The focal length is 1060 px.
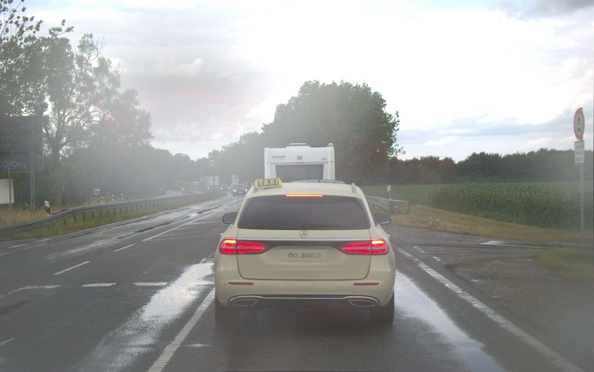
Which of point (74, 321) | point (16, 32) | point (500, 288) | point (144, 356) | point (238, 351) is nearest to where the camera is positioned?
point (144, 356)

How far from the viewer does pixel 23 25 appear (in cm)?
4910

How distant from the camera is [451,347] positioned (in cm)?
953

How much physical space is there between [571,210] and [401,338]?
32119 mm

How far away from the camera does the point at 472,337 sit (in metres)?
9.74

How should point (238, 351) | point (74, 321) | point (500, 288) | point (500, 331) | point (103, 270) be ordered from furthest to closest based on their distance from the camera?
point (103, 270), point (500, 288), point (74, 321), point (500, 331), point (238, 351)

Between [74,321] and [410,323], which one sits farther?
[74,321]

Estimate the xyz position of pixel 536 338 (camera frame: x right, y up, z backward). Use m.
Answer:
(2.25, -1.44, -9.85)

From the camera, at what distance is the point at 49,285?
613 inches

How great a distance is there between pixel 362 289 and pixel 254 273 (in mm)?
1021

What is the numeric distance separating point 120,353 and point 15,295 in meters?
5.71

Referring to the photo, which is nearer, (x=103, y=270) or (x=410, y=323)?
(x=410, y=323)

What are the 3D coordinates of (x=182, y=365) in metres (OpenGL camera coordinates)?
(-0.89, -1.43, -8.33)

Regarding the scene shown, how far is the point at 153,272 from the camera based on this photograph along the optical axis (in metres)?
17.5

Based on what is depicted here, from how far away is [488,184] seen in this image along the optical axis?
2685 inches

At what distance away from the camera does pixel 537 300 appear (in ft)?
44.5

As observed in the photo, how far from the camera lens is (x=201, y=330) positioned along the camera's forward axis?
10.2 meters

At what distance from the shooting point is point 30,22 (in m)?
48.4

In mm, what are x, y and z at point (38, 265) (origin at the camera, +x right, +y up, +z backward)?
(-4928, -1591, -20361)

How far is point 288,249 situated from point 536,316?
12.3 ft

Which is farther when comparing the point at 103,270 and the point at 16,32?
the point at 16,32

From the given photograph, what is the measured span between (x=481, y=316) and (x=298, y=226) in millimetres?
2802

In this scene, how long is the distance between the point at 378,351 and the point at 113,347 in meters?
2.33
